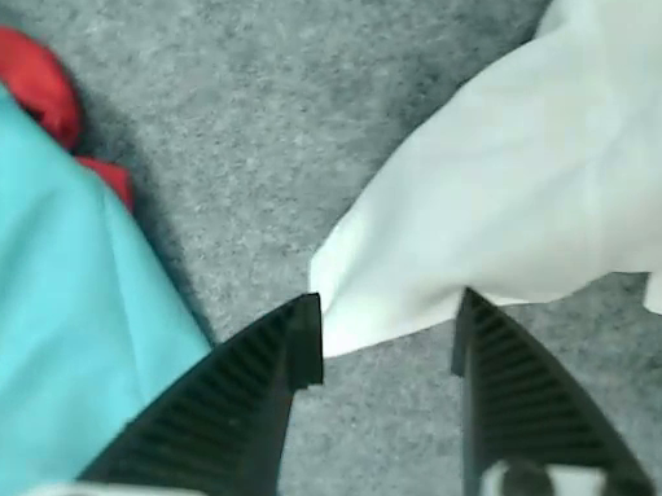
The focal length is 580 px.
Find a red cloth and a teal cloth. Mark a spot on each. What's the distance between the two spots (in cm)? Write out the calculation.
Red cloth: pixel (27, 82), depth ~ 16.2 cm
Teal cloth: pixel (35, 288), depth ~ 16.3 cm
Difference across the image ~ 5.7 cm
Depth difference = 16.3 - 16.2 = 0.1 cm
Total distance = sqrt(difference across the image**2 + depth difference**2) = sqrt(5.7**2 + 0.1**2) = 5.7 cm
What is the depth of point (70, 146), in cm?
17.3
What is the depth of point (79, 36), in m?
0.169
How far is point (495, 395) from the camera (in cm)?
9.6
